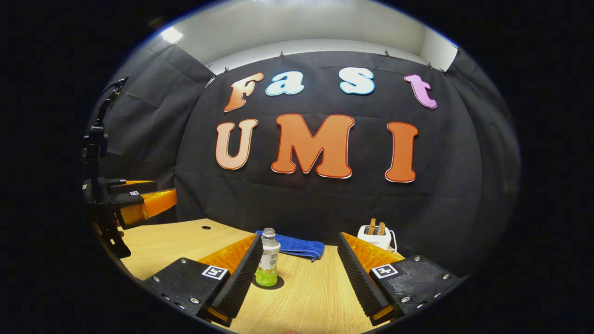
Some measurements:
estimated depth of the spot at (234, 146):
71.1 centimetres
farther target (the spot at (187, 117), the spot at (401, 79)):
the spot at (187, 117)
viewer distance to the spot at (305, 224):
60.4 centimetres
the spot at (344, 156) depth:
56.3 centimetres
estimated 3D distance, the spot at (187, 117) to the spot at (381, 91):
126.1 centimetres
